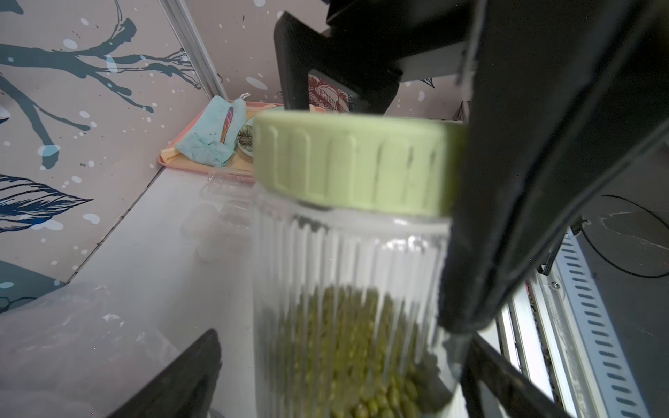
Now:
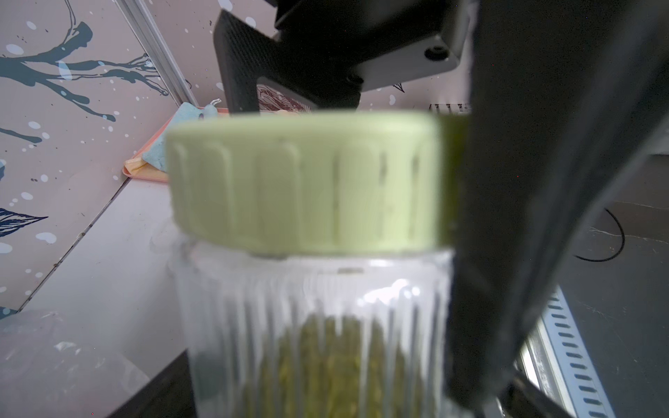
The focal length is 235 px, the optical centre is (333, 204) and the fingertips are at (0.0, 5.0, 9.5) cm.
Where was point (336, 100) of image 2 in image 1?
[376, 90]
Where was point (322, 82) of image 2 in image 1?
[365, 73]
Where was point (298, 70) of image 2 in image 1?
[343, 63]
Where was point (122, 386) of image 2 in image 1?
[158, 359]
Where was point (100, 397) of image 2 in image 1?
[139, 368]
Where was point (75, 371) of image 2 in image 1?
[120, 341]
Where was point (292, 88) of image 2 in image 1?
[337, 79]
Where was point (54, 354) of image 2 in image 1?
[102, 324]
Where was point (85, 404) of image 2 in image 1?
[127, 373]
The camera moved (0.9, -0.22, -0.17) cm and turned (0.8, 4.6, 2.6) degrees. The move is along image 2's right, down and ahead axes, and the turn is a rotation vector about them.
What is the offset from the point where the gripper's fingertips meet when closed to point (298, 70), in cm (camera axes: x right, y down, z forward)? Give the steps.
Match in image 1: (343, 63)
Lens distortion: small
Corrected for the turn = (343, 63) rotated by (-0.8, -4.6, -2.6) degrees = (318, 67)
Parallax in x = 318 - 298 = 20 px
Pixels from centre = 318 - 333 = -15 px
Depth = (focal length × move right - pixels from centre × move ahead) / parallax = (235 × 0.9 - (-15) × (-0.17)) / 20 = (211.5 - 2.55) / 20 = 208.95 / 20 = 10.4 cm
Right of the camera ≈ -1.5 cm
Down from the camera ≈ -5.5 cm
Offset = (right, down, depth) - fingertips = (-1.5, -5.5, 10.4) - (0.0, 5.0, 9.5) = (-1.5, -10.5, 0.9) cm
Would the fingertips close on that exact spot? no
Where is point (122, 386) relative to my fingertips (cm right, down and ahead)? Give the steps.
Match in image 1: (158, 359)
Lens distortion: small
Corrected for the turn = (158, 359) rotated by (-0.8, -4.6, -2.6) degrees = (133, 383)
Parallax in x = 133 - 122 = 11 px
Pixels from centre = 133 - 333 = -200 px
Depth = (focal length × move right - pixels from centre × move ahead) / parallax = (235 × 0.9 - (-200) × (-0.17)) / 11 = (211.5 - 34) / 11 = 177.5 / 11 = 16.1 cm
Right of the camera ≈ -14.5 cm
Down from the camera ≈ 11.7 cm
Offset = (right, down, depth) - fingertips = (-14.5, 11.7, 16.1) - (0.0, 5.0, 9.5) = (-14.5, 6.7, 6.6) cm
Would the fingertips close on that exact spot? no
